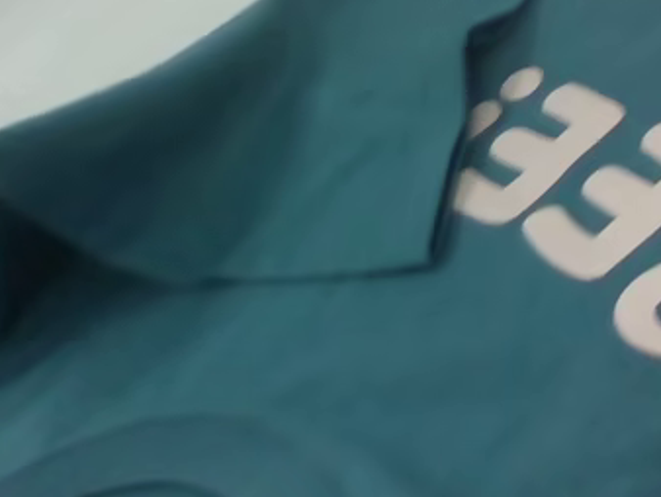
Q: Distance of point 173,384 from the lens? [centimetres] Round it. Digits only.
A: 37
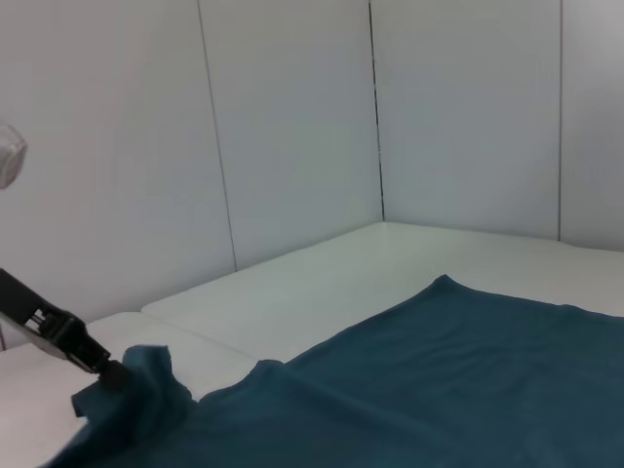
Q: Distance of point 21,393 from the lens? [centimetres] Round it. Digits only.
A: 67
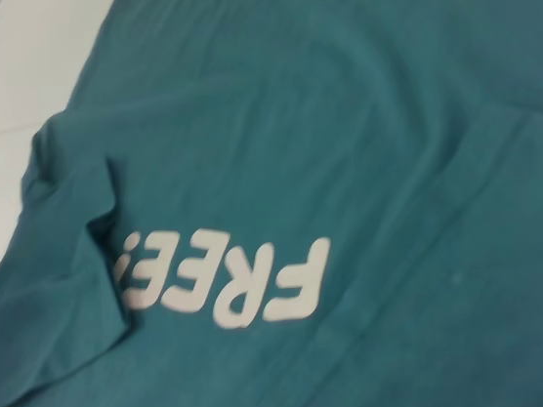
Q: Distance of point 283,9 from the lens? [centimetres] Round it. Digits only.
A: 45
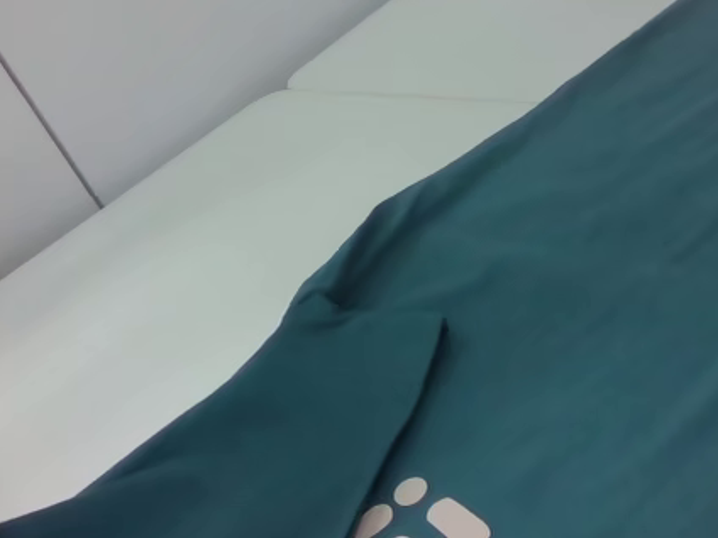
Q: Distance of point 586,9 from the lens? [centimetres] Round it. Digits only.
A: 71
